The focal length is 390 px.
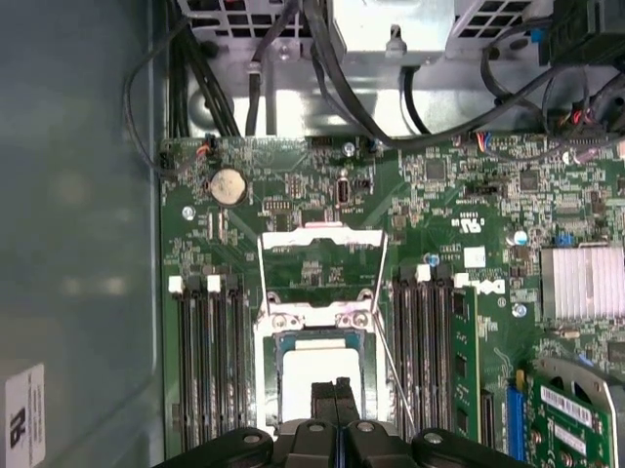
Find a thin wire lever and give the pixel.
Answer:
[397,381]

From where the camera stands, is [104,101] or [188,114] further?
[188,114]

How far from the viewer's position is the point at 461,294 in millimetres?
211

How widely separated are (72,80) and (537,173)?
24.6cm

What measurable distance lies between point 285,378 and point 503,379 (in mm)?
131

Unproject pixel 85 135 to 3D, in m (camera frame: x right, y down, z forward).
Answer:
(-0.088, -0.040, 0.150)

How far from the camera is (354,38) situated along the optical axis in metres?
0.15

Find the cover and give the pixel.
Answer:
(321, 231)

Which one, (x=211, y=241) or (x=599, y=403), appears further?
(x=211, y=241)

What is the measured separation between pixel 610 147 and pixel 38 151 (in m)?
0.30

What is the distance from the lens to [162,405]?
0.22 metres

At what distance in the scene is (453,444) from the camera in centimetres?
9.7

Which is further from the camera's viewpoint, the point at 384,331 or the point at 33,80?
the point at 384,331

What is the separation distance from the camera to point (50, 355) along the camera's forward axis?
12.5 centimetres

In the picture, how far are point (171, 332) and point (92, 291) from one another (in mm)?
77

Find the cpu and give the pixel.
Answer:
[312, 376]

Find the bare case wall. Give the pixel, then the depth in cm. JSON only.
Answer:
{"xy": [78, 244], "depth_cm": 14.4}

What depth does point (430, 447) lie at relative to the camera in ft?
0.31

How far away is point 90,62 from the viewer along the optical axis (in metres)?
0.15

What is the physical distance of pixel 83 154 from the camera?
14.8cm

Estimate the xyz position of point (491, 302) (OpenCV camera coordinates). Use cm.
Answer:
(10.9, 3.9, 23.2)
